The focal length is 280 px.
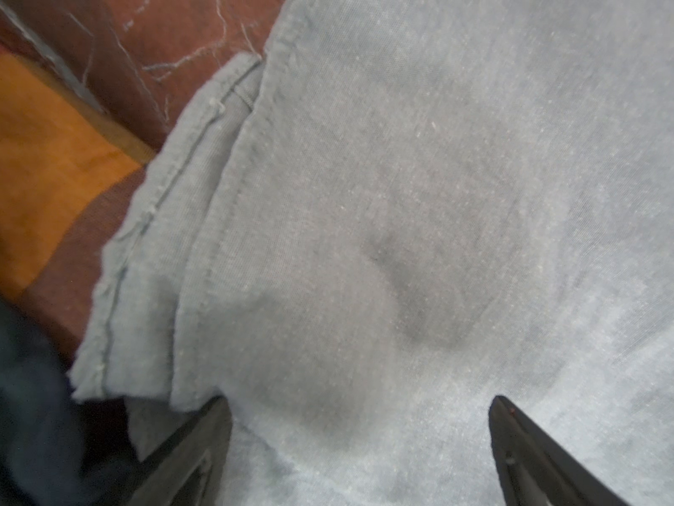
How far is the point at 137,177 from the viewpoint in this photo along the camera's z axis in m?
0.085

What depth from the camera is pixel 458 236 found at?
10.5 cm

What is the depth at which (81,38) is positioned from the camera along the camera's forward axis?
0.097 metres

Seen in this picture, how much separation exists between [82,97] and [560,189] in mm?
169

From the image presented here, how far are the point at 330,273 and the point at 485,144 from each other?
0.072 meters

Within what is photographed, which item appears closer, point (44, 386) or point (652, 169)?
point (44, 386)

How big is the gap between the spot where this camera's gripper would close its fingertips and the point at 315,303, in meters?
0.038

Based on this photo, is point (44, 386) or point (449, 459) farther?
point (449, 459)

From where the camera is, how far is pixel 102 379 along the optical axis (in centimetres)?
8.7

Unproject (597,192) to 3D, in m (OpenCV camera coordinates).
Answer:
(0.102, -0.022, 0.102)

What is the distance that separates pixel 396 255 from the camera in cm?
10.6

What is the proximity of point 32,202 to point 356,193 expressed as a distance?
8.6 cm

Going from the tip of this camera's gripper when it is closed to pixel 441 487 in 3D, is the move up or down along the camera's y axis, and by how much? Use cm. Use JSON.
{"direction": "down", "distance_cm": 4.1}

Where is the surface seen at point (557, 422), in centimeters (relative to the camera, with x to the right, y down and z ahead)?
(9.3, 6.7, 11.2)

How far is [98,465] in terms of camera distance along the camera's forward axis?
8.7cm

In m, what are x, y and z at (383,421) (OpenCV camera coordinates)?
(0.019, 0.062, 0.111)

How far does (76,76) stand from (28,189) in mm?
47

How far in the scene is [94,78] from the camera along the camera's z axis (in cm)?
9.8

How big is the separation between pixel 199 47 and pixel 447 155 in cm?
9.1

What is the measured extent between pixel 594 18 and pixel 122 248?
0.171 metres

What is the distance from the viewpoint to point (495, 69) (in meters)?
0.097

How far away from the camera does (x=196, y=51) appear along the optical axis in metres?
0.098

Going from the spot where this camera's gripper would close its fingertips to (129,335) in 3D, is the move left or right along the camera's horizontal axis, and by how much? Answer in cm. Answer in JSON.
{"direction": "left", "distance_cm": 6.7}

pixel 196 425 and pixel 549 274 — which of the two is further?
pixel 549 274

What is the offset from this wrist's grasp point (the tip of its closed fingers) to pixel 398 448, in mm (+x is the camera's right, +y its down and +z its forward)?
(18, 23, 20)
